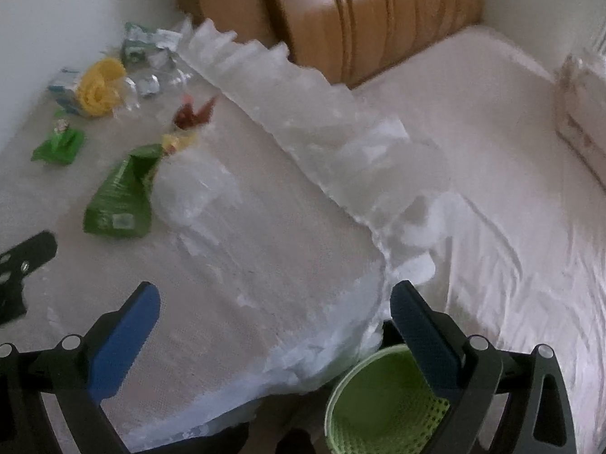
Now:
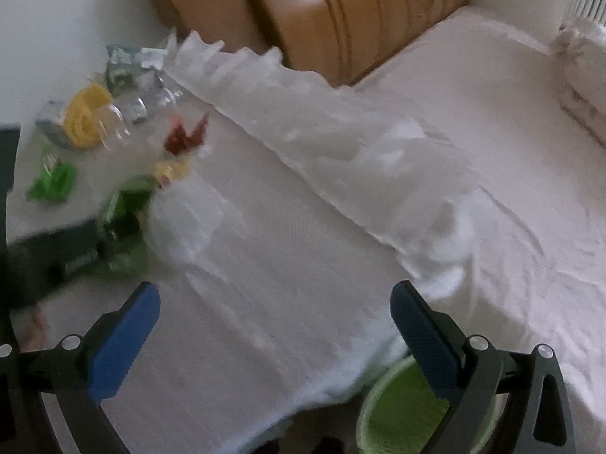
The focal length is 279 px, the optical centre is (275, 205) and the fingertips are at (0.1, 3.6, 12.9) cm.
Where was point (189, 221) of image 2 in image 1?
[192, 185]
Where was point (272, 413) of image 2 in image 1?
[246, 369]
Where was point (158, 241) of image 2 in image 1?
[161, 202]
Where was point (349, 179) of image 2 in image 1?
[336, 166]
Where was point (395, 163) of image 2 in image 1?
[379, 157]
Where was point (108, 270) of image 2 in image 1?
[111, 228]
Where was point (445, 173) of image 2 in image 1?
[423, 170]
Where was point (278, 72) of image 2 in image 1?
[283, 66]
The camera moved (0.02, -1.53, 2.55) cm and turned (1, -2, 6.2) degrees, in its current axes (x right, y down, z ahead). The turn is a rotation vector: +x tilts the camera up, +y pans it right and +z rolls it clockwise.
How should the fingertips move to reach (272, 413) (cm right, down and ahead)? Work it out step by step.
Match in image 1: (246, 369)
Lens distortion: too large to triangulate
Estimated depth ≈ 14.4 cm
Right of the camera ≈ -0.2 cm
Down from the camera ≈ 13.6 cm
Offset = (right, down, depth) − fingertips = (-0.2, 13.6, 14.4) − (0.1, 3.6, 12.9) = (-0.3, 10.0, 1.5) cm
Between the fingers? no
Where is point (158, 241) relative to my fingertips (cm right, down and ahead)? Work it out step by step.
Match in image 1: (161, 202)
Lens distortion: too large to triangulate
Estimated depth ≈ 18.0 cm
Right of the camera ≈ -8.1 cm
Down from the camera ≈ 2.5 cm
Offset = (right, down, depth) − fingertips = (-8.1, 2.5, 18.0) − (0.1, 3.6, 12.9) = (-8.2, -1.1, 5.1) cm
Between the fingers? no
